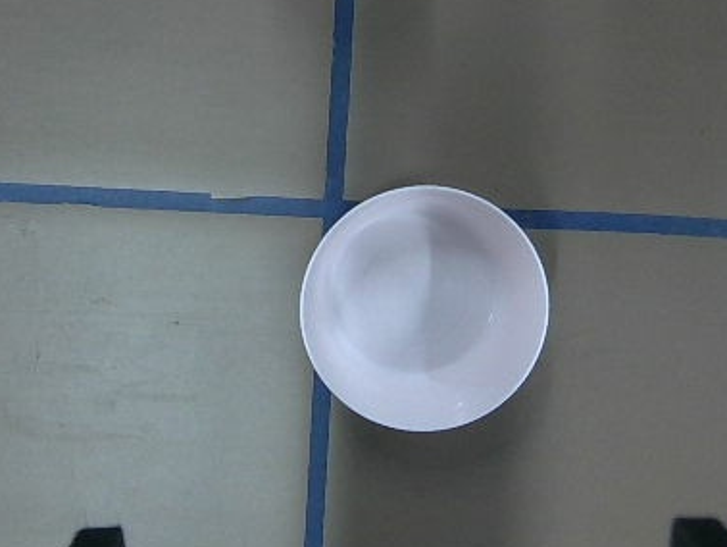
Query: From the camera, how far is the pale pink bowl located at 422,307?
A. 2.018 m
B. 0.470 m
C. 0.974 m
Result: B
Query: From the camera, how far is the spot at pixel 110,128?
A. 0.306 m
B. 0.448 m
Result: B
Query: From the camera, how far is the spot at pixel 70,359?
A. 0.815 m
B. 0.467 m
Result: B
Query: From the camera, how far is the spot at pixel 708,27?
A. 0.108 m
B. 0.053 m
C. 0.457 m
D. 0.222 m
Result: C
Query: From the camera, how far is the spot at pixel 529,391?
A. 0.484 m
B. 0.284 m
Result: A
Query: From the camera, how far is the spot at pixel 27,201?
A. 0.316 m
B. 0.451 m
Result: B
